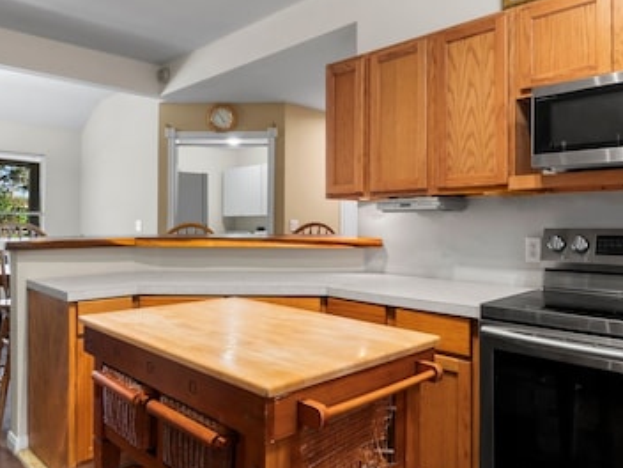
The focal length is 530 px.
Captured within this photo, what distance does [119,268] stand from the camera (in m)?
2.97

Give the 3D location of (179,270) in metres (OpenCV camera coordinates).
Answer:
(-0.75, 0.21, 2.98)

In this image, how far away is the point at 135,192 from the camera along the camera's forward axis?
554 cm

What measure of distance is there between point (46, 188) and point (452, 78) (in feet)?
18.4

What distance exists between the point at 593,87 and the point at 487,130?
45 centimetres

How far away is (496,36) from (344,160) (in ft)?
3.10

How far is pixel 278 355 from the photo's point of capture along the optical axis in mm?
1196

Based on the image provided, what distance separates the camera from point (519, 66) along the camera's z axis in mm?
2160

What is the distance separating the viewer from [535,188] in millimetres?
2112

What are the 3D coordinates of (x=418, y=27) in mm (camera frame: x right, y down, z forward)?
(571, -1102, 2864)

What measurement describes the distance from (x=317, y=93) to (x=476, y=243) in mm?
2797

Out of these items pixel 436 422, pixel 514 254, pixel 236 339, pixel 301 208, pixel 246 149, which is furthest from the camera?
pixel 246 149

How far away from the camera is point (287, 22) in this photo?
3671 mm

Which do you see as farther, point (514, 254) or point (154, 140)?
point (154, 140)

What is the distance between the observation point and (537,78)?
211 centimetres

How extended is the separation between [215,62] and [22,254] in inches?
92.4

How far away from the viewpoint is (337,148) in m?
2.85

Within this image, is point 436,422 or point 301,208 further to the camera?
point 301,208

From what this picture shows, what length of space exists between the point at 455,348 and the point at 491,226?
0.80 metres

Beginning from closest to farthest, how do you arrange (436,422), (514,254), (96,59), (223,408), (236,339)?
(223,408) < (236,339) < (436,422) < (514,254) < (96,59)

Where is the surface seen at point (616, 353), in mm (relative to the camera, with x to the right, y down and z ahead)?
(882, 347, 1537)

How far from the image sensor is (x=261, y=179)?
18.8 feet
